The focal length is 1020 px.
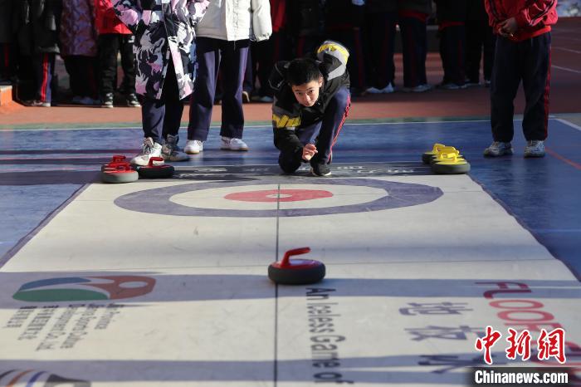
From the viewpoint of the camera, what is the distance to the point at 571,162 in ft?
24.5

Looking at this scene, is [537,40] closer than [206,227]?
No

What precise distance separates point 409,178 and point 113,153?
288cm

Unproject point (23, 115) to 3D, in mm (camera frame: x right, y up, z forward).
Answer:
(-3126, 919, 11898)

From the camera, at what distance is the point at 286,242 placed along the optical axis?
505 cm

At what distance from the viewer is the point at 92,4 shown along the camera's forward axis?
1249cm

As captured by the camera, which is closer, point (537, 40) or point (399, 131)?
point (537, 40)

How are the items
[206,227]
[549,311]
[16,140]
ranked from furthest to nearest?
1. [16,140]
2. [206,227]
3. [549,311]

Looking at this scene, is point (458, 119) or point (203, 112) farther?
point (458, 119)

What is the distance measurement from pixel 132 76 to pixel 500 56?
6284mm

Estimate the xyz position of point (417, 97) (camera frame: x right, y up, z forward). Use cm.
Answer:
(166, 125, 1329)

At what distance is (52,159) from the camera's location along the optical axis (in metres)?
8.31

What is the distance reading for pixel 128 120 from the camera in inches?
442

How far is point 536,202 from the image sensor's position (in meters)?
5.95

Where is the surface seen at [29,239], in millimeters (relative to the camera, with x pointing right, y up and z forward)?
(-1337, -236, 5203)

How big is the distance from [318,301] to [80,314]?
0.91m

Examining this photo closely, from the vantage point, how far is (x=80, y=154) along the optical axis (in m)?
8.59

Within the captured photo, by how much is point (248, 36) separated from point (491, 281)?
4.44 metres

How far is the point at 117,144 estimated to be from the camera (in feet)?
30.1

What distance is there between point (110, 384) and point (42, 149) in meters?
6.09

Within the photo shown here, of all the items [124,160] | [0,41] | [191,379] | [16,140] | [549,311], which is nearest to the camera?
[191,379]

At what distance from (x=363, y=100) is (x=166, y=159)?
5460mm

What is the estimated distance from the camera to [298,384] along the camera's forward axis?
3113 mm
